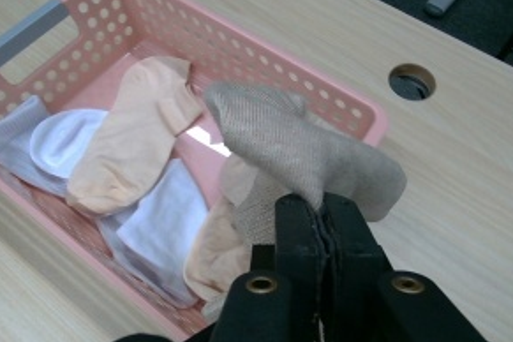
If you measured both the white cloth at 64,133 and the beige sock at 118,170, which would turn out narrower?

The white cloth

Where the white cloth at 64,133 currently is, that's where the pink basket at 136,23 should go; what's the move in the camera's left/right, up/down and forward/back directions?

Left: 2 inches; down: 5 inches; back: 2 inches

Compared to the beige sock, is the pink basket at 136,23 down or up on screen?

Up

